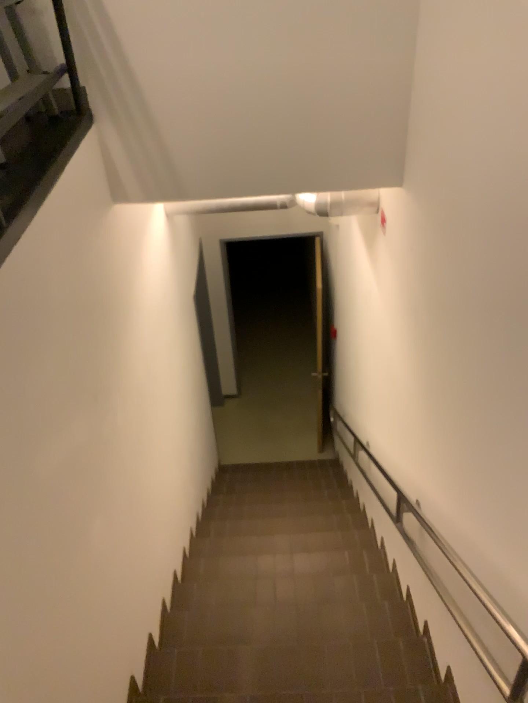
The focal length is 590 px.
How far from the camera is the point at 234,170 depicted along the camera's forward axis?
238 cm

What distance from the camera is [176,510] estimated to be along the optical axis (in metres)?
3.36

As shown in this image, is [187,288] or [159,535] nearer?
[159,535]

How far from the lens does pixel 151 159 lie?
2.36 metres

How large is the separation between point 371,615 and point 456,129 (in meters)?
2.12

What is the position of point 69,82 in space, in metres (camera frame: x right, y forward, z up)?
(-0.66, 2.02, 0.90)

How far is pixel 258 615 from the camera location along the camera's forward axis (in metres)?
2.77

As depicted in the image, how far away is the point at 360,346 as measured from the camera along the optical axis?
390 cm

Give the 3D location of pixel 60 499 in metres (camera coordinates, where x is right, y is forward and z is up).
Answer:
(-0.56, 1.62, -0.43)

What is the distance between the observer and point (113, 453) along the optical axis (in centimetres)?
218

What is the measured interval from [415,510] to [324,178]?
146 centimetres

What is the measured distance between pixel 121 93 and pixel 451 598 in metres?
2.18

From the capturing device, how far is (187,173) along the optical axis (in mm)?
2391

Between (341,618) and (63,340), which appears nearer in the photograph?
(63,340)

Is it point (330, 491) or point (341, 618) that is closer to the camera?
point (341, 618)

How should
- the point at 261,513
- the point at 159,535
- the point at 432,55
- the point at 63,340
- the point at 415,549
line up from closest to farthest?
the point at 63,340
the point at 432,55
the point at 415,549
the point at 159,535
the point at 261,513

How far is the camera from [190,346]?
15.0 feet

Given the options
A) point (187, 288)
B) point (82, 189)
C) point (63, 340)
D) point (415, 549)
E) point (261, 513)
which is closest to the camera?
point (63, 340)

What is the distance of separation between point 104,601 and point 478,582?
118 cm

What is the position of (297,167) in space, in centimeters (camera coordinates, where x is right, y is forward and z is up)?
(14, 238, 71)

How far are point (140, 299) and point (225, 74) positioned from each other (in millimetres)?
1156

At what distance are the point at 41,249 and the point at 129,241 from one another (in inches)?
45.8

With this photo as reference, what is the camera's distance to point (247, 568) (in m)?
3.29
